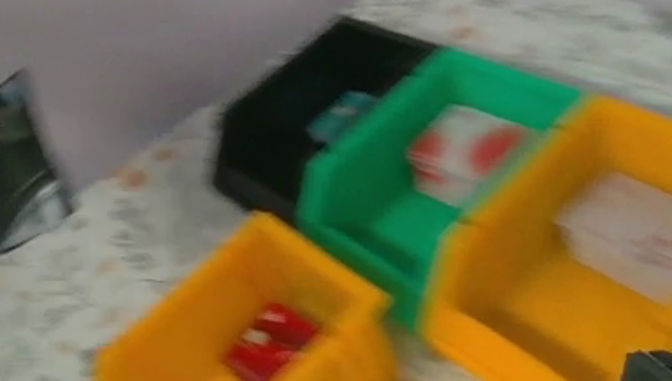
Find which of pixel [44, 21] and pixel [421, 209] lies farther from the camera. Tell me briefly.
I think pixel [44, 21].
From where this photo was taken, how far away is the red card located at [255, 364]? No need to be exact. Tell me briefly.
Approximately 0.49 m.
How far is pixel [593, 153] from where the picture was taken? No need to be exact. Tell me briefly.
Roughly 0.49 m from the viewpoint.
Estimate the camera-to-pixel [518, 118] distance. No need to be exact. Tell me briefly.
I'd estimate 0.54 m.
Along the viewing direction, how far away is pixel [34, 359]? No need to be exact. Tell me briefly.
0.58 m.
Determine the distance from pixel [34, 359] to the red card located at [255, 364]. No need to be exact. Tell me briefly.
Estimated: 0.21 m.
